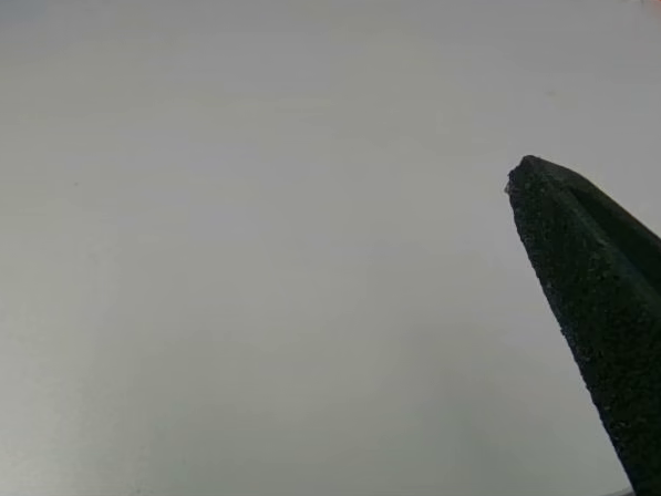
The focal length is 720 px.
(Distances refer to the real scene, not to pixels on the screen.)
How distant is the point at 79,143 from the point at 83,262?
7.9cm

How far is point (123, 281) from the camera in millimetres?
265

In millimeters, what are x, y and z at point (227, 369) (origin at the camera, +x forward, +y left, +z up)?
(244, 36, -41)

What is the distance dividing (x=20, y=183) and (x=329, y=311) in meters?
0.15

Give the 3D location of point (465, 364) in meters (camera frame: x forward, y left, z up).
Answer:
(0.259, -0.044, -0.039)

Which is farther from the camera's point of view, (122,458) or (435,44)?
(435,44)

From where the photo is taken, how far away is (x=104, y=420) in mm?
224

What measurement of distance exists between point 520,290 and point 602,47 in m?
0.21

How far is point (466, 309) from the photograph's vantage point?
277mm

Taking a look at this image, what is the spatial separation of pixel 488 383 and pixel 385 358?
0.03m

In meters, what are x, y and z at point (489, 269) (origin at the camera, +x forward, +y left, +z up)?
(0.292, -0.059, -0.008)

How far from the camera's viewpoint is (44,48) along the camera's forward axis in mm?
380

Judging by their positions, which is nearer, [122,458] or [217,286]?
[122,458]

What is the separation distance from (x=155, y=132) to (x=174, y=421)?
0.515 feet

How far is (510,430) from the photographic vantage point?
0.24 meters

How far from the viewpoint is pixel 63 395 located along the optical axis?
228 mm

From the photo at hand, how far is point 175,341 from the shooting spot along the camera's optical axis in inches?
9.81

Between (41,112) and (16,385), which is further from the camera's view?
(41,112)

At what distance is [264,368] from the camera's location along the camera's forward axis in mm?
247

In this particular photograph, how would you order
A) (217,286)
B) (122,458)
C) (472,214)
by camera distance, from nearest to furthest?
(122,458)
(217,286)
(472,214)

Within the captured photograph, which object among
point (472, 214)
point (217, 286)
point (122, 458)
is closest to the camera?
point (122, 458)

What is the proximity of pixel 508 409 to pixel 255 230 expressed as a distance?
0.11 meters

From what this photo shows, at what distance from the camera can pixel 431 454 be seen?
233 mm
